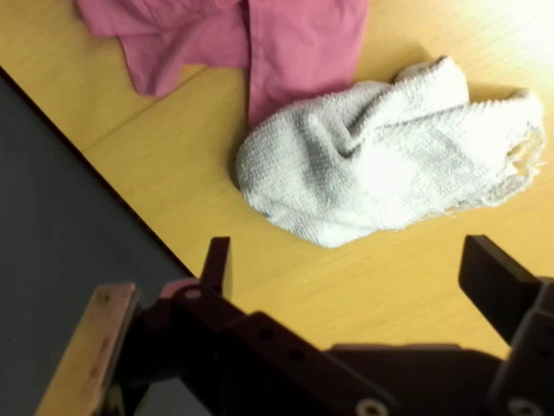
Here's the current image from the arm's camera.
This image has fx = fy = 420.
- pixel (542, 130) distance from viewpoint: 0.382 metres
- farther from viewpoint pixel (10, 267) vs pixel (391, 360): pixel (10, 267)
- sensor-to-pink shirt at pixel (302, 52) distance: 0.356 metres
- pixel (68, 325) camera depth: 0.373 metres
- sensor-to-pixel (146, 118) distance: 0.401 metres
